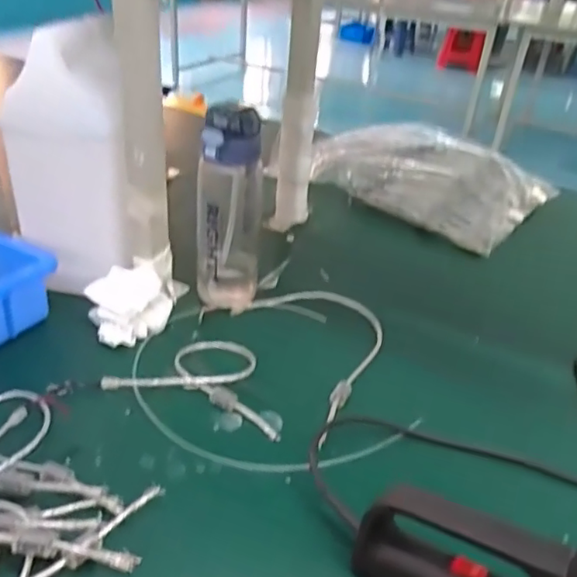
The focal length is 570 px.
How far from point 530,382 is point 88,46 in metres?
0.606

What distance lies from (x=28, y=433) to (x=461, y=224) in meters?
0.677

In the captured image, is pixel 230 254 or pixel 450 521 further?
pixel 230 254

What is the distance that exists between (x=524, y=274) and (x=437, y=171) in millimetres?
273

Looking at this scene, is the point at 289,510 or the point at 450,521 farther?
the point at 289,510

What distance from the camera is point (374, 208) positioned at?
98.3 cm

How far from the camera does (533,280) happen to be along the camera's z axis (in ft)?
2.594

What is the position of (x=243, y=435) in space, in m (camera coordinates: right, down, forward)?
(-0.043, 0.138, 0.531)

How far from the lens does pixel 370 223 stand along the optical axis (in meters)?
0.952

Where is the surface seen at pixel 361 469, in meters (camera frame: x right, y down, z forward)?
(0.066, 0.165, 0.516)

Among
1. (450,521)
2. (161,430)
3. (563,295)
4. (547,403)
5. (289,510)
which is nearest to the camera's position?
(450,521)

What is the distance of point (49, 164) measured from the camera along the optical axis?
2.041 feet

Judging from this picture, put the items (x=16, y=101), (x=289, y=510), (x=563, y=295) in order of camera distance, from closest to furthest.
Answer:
(x=289, y=510)
(x=16, y=101)
(x=563, y=295)

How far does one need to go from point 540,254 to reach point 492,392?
11.84 inches

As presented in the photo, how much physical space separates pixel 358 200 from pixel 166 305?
1.500ft

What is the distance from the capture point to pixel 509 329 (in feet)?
2.272

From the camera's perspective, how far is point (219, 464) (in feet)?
1.623

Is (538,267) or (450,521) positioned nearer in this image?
(450,521)

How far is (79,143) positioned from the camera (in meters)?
0.627

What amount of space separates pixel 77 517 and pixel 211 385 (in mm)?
182

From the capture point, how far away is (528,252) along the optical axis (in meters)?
0.870

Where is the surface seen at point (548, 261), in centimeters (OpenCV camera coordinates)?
(37.9, -3.9, 84.5)

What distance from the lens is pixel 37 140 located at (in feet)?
1.990
